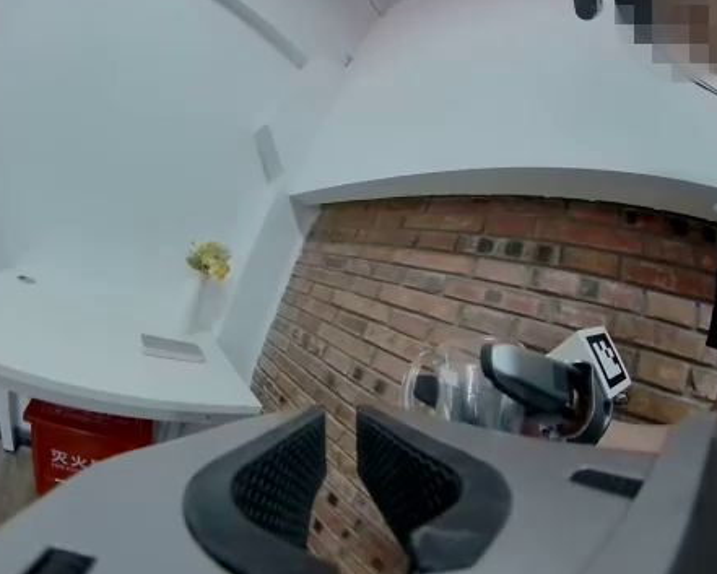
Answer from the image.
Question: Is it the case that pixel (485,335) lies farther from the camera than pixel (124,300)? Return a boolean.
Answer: False

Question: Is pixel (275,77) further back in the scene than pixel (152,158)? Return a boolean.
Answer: True

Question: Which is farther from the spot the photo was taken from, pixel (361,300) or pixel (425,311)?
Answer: Pixel (361,300)

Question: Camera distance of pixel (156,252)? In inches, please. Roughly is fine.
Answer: About 29 inches

